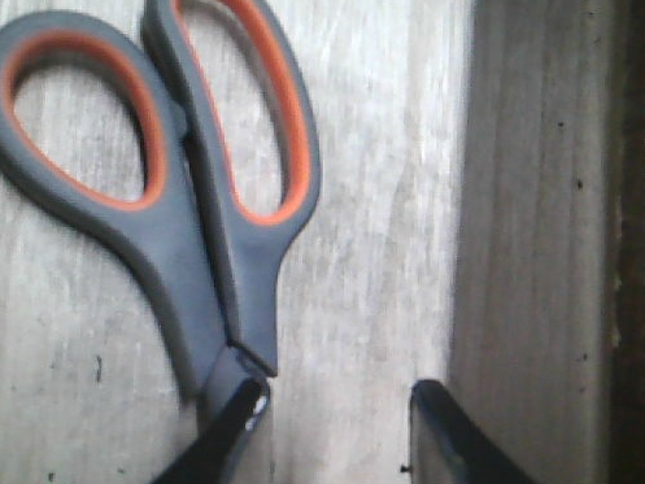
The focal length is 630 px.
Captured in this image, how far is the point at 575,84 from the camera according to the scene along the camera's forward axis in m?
0.212

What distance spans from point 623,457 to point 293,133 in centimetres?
11.4

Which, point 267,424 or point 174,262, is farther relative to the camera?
point 174,262

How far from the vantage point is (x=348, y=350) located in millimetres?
182

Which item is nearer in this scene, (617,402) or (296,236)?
(617,402)

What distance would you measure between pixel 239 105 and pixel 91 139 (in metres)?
0.040

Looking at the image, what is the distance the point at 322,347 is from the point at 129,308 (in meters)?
0.054

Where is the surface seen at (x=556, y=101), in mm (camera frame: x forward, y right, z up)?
(213, 79, 48)

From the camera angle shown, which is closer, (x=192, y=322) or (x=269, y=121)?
(x=192, y=322)

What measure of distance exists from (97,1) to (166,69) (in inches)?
0.90

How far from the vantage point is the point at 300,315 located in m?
0.177

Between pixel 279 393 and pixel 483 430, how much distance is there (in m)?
0.087

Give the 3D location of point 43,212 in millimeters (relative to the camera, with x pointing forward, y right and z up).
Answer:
(148, -63, 7)

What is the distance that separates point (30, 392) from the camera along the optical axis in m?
0.143

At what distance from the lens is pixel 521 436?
197 millimetres

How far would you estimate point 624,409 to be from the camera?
0.137 meters

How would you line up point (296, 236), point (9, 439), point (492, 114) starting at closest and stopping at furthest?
point (9, 439), point (296, 236), point (492, 114)

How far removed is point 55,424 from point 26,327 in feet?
0.073

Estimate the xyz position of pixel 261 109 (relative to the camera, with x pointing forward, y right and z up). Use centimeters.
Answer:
(17.9, -1.7, 3.7)

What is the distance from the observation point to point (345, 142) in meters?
0.188

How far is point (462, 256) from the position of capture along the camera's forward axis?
202 mm

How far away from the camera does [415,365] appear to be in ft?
0.626

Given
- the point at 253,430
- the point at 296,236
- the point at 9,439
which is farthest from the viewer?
the point at 296,236
